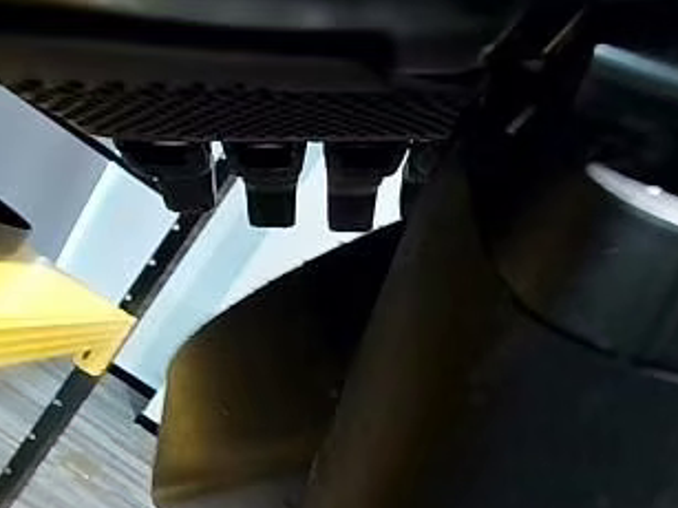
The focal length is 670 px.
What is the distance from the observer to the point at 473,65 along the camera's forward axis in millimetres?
62

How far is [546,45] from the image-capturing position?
6.1 centimetres

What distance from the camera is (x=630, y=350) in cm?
6.1

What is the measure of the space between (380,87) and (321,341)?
5.9 centimetres

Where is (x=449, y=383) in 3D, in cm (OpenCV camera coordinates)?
(1.1, 1.3, 6.8)

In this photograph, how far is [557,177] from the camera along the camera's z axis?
0.060m

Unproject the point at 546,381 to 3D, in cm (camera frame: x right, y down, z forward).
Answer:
(2.0, 1.2, 6.4)

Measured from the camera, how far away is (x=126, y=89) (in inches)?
2.83

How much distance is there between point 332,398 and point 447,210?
0.178 feet

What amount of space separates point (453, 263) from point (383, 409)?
0.78 inches

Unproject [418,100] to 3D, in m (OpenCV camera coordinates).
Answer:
(0.008, -0.016, 0.072)

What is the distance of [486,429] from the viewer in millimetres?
67

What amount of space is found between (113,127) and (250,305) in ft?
0.173

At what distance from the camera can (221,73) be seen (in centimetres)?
6.3

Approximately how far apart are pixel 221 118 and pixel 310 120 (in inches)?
0.41

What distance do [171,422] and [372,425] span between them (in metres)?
0.071

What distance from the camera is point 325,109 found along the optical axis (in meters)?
0.075

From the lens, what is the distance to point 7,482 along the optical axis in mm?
880
